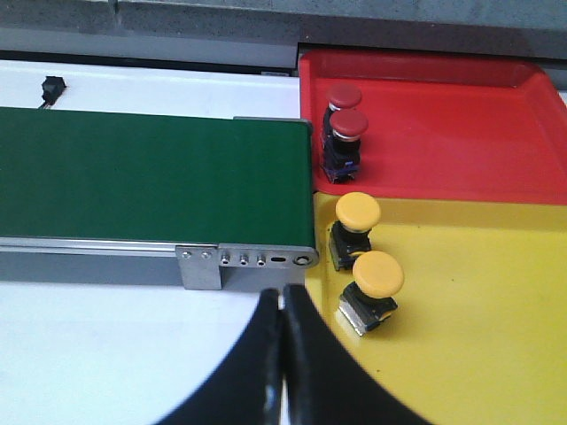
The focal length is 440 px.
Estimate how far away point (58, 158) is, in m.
0.39
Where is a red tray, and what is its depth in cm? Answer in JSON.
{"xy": [471, 128], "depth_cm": 53.8}
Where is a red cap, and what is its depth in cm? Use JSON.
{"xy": [343, 95], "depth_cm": 44.8}
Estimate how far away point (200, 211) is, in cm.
35.9
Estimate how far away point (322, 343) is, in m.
0.08
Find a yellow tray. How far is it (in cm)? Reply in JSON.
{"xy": [471, 349], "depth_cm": 36.4}
